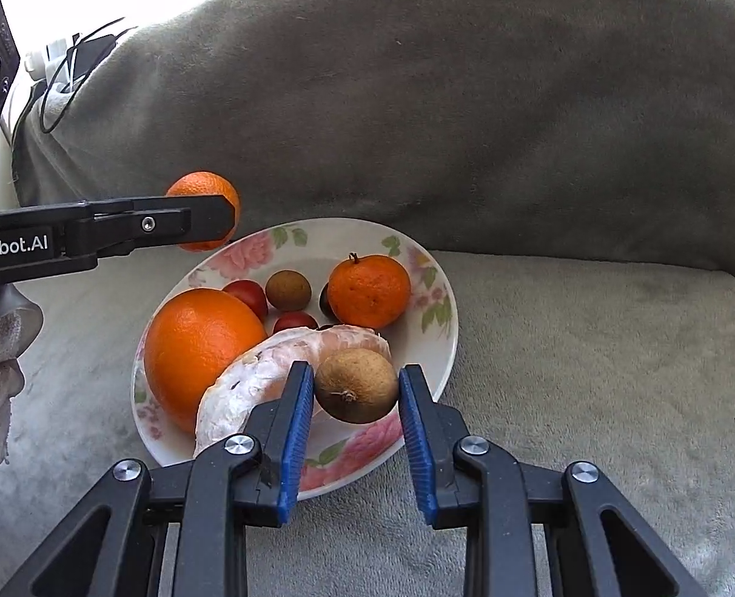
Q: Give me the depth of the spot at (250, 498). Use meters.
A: 0.066 m
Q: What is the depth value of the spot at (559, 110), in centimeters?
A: 15.2 cm
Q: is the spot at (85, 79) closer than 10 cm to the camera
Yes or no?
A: No
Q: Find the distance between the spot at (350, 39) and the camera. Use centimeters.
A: 15.7 cm
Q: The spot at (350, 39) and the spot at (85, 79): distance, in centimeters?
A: 21.9 cm
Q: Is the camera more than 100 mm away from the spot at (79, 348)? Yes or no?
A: Yes
